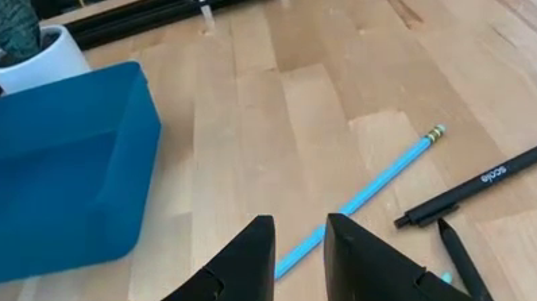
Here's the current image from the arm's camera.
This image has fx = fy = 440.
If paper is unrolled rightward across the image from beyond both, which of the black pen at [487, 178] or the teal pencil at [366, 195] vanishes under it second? the black pen
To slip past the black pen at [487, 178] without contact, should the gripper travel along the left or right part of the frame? left
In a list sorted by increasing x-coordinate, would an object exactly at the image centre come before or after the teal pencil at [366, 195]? before
